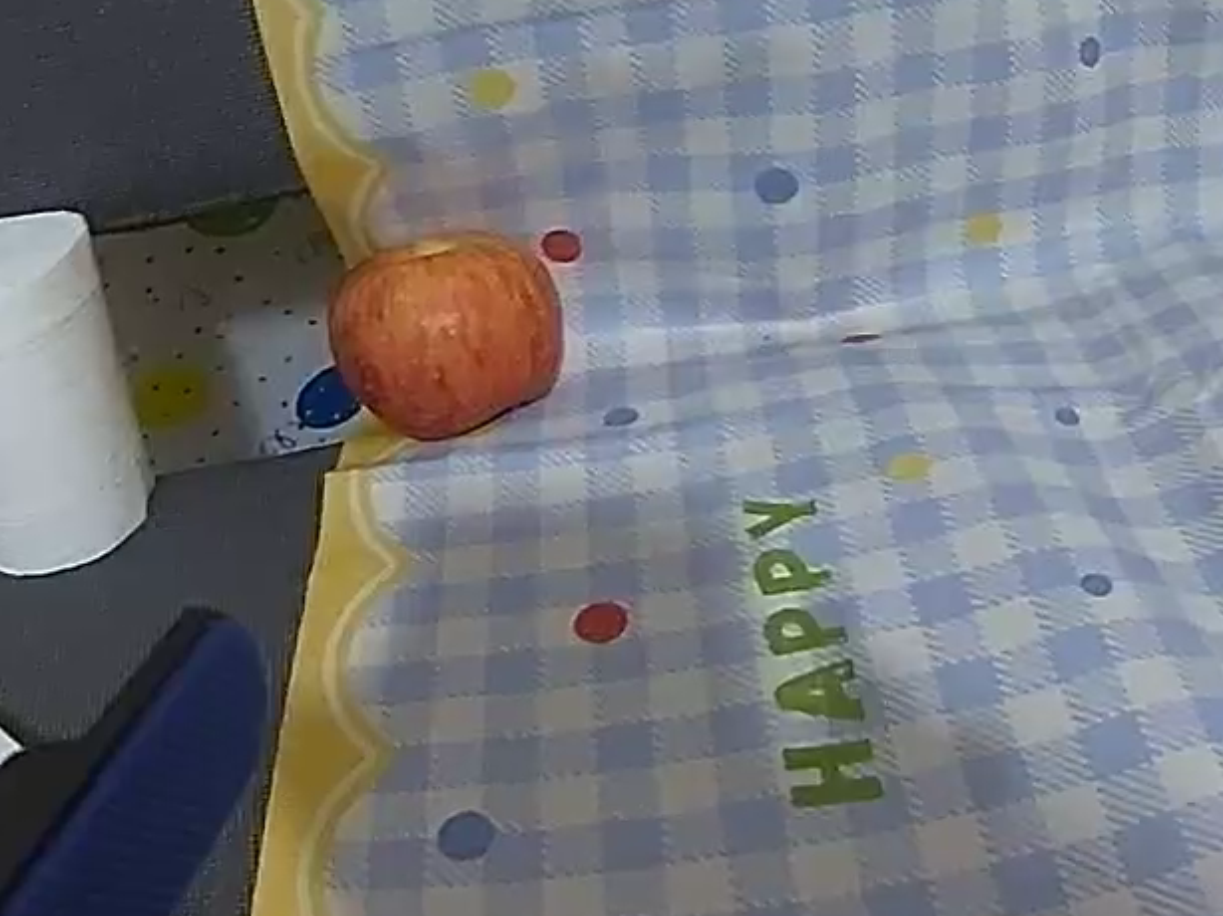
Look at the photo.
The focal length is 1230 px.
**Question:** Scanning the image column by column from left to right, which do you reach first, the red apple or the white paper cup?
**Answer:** the white paper cup

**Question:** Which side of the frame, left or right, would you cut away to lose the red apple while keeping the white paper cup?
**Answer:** right

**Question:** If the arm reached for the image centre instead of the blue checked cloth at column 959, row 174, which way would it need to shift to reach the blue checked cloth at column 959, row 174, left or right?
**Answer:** right

